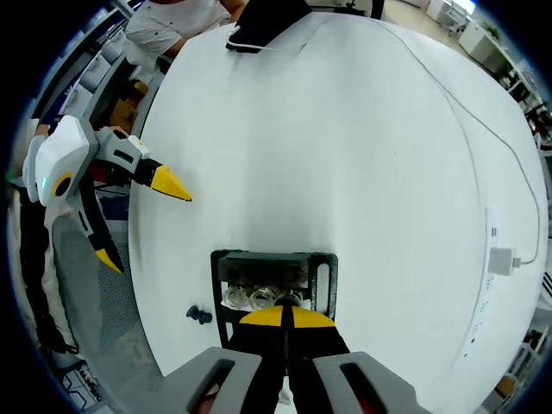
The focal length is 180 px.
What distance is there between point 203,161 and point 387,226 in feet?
0.743

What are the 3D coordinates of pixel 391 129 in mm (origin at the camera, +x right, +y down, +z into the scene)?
(126, -107, 175)

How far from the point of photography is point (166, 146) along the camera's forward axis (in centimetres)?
21.5

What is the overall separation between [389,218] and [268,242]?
0.130m

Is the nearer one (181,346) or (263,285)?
(263,285)

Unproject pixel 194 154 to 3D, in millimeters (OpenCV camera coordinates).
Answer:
(-118, -83, 206)

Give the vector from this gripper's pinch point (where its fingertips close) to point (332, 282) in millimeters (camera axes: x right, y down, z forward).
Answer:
(42, 2, 45)

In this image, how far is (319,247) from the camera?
0.181 m

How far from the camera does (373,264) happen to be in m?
0.172

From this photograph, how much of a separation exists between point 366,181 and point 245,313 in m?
0.175

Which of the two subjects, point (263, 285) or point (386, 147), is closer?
point (263, 285)

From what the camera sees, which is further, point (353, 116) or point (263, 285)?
point (353, 116)

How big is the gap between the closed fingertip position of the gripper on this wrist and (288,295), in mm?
7

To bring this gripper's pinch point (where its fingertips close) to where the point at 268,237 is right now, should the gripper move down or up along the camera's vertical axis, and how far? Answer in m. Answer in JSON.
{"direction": "up", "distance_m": 0.042}

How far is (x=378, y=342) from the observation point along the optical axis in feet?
0.540

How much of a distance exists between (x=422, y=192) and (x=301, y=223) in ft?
0.481

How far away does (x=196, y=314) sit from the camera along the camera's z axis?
186 mm

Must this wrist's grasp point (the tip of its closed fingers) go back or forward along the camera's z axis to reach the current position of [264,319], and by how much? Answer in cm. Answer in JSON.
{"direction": "back", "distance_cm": 4.2}

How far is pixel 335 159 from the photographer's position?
0.599 ft

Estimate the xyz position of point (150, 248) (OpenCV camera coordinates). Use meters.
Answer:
(-0.196, 0.044, 0.210)

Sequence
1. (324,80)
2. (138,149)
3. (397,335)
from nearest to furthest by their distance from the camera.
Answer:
1. (138,149)
2. (397,335)
3. (324,80)

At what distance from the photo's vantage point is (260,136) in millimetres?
195

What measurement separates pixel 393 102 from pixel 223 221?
26.4cm

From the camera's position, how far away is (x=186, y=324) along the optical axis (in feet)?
0.649

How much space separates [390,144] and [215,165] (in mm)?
208

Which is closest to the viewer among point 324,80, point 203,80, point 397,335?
point 397,335

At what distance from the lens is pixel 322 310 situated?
173mm
